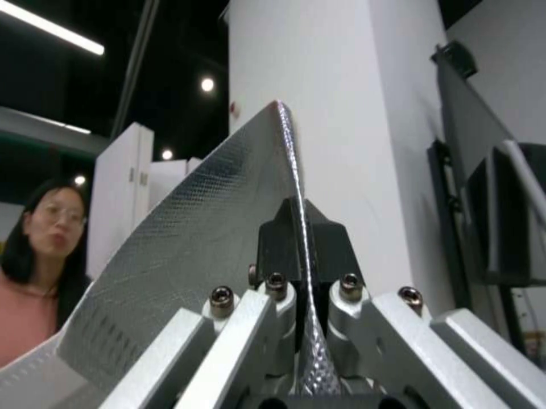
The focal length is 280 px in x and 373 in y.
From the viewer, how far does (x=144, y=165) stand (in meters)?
1.180

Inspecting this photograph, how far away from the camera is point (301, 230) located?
0.381 feet

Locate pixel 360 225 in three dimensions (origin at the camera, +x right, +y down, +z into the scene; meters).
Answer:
(0.330, 0.058, 1.079)

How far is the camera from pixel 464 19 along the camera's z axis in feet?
8.685

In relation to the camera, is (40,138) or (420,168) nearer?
(420,168)

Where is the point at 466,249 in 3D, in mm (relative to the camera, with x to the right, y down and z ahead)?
(646, 110, 931)

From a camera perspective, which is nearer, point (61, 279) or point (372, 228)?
point (61, 279)

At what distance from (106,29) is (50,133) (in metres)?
1.286

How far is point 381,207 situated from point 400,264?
0.566 ft

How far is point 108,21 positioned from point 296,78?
2.664 m

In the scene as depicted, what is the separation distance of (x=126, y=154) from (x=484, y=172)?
1332 mm

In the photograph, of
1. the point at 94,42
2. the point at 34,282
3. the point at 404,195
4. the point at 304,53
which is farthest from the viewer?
the point at 94,42

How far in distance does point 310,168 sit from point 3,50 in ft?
11.703

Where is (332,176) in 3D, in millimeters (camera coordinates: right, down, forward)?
(250, -95, 1217)

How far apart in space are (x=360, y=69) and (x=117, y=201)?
110.8cm

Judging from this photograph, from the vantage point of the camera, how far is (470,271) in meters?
0.918

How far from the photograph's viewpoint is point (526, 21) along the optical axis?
227.2 cm

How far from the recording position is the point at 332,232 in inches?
4.74

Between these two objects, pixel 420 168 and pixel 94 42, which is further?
pixel 94 42

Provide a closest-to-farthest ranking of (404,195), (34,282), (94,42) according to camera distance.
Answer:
(34,282), (404,195), (94,42)

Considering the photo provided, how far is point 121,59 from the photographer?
3.374 meters

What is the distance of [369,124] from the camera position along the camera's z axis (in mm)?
1101

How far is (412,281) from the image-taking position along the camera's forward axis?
890 millimetres
